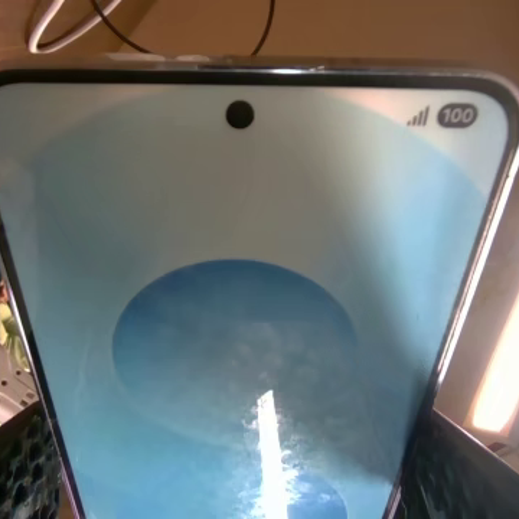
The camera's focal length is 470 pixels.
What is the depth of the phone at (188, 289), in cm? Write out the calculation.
Real size ≈ 6.9 cm
Edges: (10, 289), (472, 289)
Apparent size = 472 - 10 = 462 px
Depth = focal length · real size / apparent size = 470 · 6.9 / 462 = 7.0 cm
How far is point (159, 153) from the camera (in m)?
0.061
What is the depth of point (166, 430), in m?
0.085
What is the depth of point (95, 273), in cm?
7.0
